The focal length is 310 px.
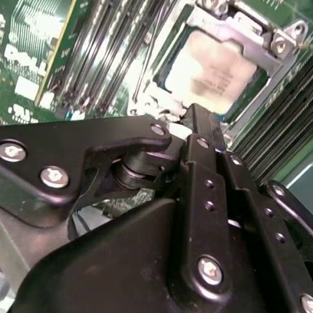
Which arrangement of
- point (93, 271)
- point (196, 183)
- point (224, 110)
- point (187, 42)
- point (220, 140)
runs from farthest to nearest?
point (224, 110)
point (187, 42)
point (220, 140)
point (196, 183)
point (93, 271)

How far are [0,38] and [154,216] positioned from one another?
0.522 ft

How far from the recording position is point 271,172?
0.216 m

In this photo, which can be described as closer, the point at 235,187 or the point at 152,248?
the point at 152,248

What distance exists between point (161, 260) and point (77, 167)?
0.032 m

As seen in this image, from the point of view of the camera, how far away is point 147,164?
11.5 centimetres

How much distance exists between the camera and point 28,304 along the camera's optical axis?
5.4cm

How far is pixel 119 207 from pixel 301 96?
16.1cm

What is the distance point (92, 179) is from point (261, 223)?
55mm

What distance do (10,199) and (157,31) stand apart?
13.0 cm

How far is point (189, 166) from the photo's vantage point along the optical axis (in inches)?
4.05

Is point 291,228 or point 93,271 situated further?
point 291,228

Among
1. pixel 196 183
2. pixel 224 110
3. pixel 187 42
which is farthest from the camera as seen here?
pixel 224 110

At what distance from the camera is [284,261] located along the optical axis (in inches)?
3.03

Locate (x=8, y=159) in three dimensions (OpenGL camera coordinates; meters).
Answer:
(-0.035, -0.001, -0.074)

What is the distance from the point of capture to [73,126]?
0.316ft

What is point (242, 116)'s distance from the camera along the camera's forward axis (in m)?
0.191

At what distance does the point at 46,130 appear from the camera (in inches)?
3.50

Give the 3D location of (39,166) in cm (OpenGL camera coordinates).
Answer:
(-2.9, -0.2, -7.6)

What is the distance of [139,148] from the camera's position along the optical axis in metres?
0.109

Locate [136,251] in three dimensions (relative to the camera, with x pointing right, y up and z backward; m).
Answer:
(-0.005, -0.022, -0.071)

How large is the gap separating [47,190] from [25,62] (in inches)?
5.71

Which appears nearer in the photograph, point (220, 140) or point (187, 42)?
point (220, 140)
